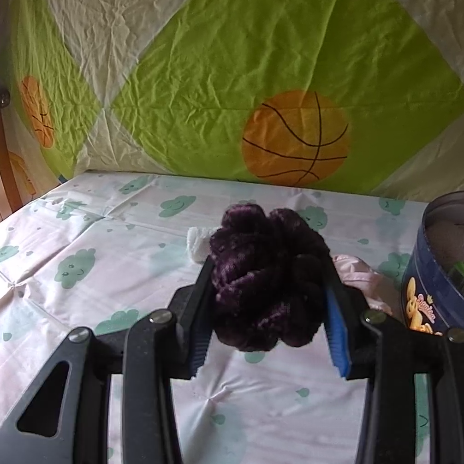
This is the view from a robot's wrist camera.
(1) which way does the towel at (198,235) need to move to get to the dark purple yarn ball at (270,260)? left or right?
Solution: Right
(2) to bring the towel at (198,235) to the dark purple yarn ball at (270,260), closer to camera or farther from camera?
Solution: Closer
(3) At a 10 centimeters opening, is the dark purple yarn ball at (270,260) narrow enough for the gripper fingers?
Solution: Yep
